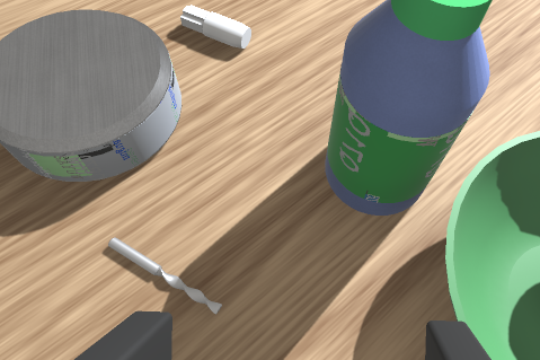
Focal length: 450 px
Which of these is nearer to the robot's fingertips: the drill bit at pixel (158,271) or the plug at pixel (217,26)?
The drill bit.

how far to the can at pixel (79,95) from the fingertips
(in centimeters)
15.4 centimeters.

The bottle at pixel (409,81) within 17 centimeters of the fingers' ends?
Yes.

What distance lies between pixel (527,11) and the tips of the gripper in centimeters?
28.8 centimeters.

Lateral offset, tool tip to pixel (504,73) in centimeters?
11.3 centimeters right.

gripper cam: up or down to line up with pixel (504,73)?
Up.

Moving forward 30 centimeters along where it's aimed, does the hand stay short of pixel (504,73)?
No.

